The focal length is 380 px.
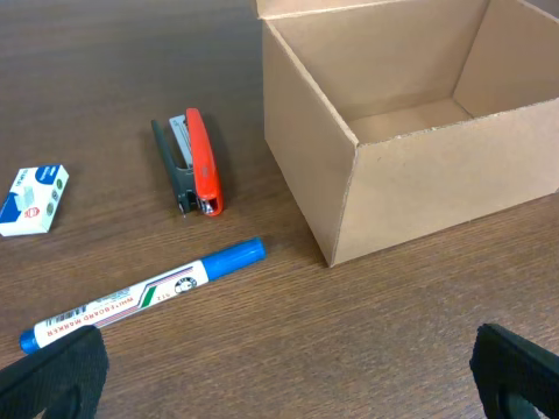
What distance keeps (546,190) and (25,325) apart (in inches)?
13.95

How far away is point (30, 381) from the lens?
0.231 ft

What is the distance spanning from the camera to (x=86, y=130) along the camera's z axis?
12.85 inches

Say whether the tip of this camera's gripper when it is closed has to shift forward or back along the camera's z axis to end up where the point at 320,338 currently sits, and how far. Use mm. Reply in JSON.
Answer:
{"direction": "forward", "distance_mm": 119}

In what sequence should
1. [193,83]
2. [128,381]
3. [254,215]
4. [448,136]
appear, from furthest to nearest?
[193,83] → [254,215] → [128,381] → [448,136]

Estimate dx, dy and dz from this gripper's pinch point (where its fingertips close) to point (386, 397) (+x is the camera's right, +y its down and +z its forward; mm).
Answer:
(53, 64, 99)

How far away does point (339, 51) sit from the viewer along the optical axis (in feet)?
0.91

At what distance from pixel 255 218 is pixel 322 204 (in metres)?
0.06

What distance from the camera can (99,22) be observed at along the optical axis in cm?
44.9

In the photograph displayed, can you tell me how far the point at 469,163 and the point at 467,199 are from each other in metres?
0.04

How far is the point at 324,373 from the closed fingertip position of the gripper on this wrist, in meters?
0.12

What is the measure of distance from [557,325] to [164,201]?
26.7cm

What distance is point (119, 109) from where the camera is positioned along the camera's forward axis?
344mm

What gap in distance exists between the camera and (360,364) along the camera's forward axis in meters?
0.20

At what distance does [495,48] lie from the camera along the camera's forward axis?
292 mm

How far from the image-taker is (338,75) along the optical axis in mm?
291

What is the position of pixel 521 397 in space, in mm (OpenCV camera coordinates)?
(51, 40, 77)

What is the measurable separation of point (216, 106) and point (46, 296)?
205 millimetres

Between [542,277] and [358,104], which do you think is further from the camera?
[358,104]

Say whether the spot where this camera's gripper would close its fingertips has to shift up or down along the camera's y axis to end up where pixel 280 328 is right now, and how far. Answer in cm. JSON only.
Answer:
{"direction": "down", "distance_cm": 3.5}

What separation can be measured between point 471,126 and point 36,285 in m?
0.26

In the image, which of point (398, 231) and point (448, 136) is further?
point (398, 231)

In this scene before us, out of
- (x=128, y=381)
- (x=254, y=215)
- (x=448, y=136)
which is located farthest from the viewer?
(x=254, y=215)

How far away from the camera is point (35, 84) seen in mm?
369

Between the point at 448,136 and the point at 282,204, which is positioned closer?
the point at 448,136

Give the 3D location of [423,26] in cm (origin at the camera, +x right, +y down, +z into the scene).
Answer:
(11.0, -14.0, 28.3)

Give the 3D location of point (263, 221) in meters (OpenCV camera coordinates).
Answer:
(-0.011, 0.009, 0.265)
